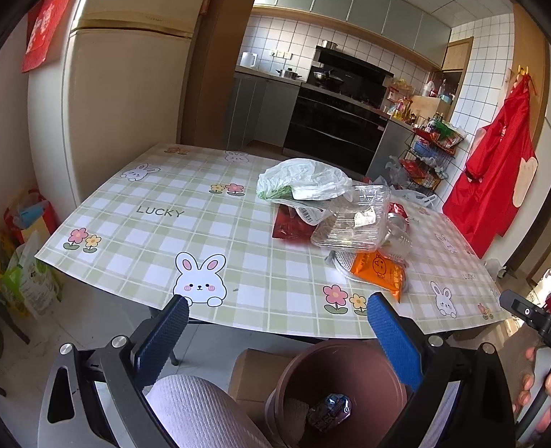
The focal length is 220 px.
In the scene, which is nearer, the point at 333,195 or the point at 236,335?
the point at 333,195

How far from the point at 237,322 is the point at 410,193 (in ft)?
5.363

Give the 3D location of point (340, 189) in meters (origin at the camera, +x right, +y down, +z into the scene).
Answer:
(0.119, -0.064, 0.390)

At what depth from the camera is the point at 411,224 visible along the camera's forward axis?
60.7cm

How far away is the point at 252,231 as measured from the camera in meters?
0.392

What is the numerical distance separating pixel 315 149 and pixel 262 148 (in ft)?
1.809

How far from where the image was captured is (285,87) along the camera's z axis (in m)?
1.861

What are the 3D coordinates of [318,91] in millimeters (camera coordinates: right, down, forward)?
(413, -1277, 1823)

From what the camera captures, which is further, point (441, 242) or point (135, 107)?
point (441, 242)

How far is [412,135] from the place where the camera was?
5.811 ft

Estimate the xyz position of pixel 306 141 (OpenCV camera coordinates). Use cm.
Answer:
(31.6, -84.8, 216.4)

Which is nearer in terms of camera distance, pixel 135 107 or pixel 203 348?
pixel 135 107

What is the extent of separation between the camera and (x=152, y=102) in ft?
1.791

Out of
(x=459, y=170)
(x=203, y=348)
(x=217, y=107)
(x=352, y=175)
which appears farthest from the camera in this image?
(x=352, y=175)

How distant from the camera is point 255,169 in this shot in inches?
24.19

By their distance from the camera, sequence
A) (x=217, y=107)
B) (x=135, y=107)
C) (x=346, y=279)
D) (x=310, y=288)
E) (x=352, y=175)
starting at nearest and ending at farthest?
1. (x=310, y=288)
2. (x=346, y=279)
3. (x=135, y=107)
4. (x=217, y=107)
5. (x=352, y=175)

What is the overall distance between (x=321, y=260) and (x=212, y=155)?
45.8cm

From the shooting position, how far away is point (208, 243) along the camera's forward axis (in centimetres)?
34.2

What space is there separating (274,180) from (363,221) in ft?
0.600

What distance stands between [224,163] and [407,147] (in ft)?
6.666

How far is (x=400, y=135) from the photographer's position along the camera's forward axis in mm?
1822

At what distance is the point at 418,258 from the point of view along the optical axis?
46.0 cm

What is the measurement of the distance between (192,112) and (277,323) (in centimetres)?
84.6
